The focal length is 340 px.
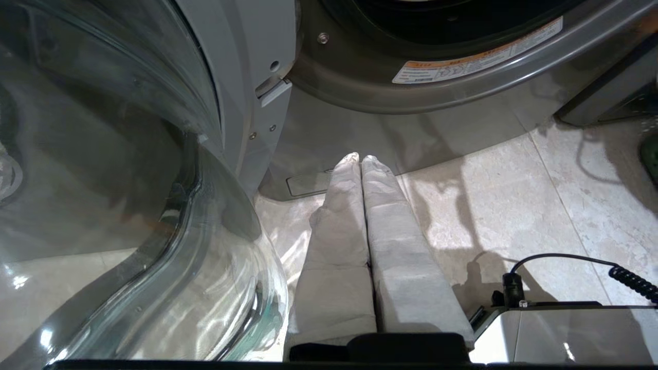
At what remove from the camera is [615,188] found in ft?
2.482

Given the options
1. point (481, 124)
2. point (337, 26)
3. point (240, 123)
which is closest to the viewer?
point (240, 123)

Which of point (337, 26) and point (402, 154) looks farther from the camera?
point (402, 154)

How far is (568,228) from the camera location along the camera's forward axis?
2.377ft

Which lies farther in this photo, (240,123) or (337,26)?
(337,26)

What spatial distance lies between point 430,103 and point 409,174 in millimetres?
305

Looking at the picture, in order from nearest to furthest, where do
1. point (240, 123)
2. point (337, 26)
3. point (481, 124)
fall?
point (240, 123) → point (337, 26) → point (481, 124)

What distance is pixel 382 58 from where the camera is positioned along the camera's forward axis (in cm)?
40.0

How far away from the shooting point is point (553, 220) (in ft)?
2.396

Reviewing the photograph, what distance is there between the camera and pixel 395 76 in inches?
17.33

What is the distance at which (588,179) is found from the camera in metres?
0.763

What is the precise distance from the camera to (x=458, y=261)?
703mm

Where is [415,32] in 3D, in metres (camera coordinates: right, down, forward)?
(0.110, -0.193, 0.410)

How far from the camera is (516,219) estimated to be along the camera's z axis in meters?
0.731

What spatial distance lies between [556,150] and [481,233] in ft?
0.949

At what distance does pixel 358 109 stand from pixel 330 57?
0.076 m

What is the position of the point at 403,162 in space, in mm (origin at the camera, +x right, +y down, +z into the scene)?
(154, -53, 672)

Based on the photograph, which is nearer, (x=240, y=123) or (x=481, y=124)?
(x=240, y=123)

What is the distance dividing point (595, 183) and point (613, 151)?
105 mm

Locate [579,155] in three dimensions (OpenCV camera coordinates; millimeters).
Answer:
(599, -77, 782)

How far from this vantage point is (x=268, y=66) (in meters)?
0.224

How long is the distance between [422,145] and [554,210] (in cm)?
37.9

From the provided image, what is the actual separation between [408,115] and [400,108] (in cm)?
3.3
